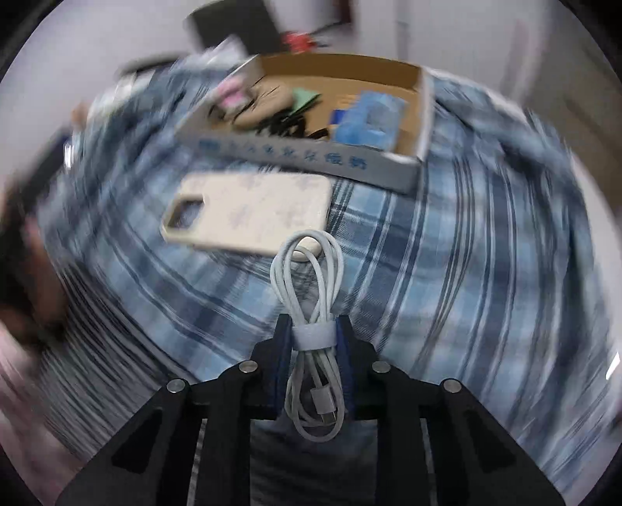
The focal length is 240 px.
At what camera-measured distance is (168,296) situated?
168 mm

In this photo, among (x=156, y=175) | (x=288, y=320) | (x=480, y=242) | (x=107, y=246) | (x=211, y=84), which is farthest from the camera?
(x=211, y=84)

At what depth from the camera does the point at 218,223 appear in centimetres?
17.7

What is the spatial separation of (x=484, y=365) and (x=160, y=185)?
346 millimetres

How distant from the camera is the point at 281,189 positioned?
0.588 feet

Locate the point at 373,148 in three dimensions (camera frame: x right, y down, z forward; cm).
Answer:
(4.3, -7.6, 14.6)

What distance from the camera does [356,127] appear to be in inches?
5.80

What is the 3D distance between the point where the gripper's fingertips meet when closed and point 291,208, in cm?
8.6

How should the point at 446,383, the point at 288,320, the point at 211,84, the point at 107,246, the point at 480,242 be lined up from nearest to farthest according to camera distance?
the point at 446,383 < the point at 288,320 < the point at 480,242 < the point at 107,246 < the point at 211,84

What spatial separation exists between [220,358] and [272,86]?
0.28 metres

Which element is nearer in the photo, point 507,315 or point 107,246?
point 507,315

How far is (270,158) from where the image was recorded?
193mm

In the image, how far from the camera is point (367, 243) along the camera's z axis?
0.17 m

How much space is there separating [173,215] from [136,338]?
0.380 ft

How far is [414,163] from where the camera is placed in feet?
0.46

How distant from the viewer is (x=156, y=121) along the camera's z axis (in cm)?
26.4

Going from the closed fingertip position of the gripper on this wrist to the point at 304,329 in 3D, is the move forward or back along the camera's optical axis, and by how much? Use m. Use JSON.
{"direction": "back", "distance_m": 0.022}

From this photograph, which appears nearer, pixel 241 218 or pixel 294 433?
pixel 294 433

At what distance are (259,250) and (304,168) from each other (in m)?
0.08

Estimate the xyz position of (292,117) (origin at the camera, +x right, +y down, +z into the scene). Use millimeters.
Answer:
(-17, -136, 199)

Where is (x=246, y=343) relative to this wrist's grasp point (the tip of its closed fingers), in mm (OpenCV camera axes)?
(-43, 19, 19)

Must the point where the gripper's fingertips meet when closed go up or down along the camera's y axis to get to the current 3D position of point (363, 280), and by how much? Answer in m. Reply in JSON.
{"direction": "up", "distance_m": 0.023}

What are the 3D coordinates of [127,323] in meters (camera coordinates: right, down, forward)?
(-0.156, 0.055, 0.156)

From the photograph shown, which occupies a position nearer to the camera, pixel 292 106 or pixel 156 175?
pixel 292 106

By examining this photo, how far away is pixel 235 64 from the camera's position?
28.3cm

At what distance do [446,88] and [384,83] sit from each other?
4.06 inches

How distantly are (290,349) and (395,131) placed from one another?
16.8 cm
